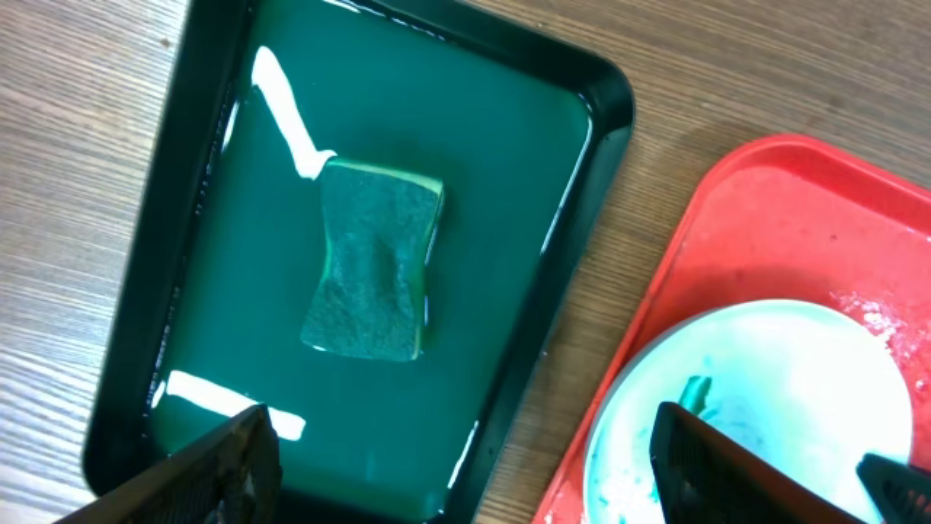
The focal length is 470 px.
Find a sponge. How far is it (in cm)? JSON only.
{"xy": [376, 261], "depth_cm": 22.1}
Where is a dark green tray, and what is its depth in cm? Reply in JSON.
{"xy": [495, 173], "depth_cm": 23.9}
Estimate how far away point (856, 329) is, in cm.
24.6
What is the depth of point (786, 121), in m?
0.244
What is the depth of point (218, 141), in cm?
22.9
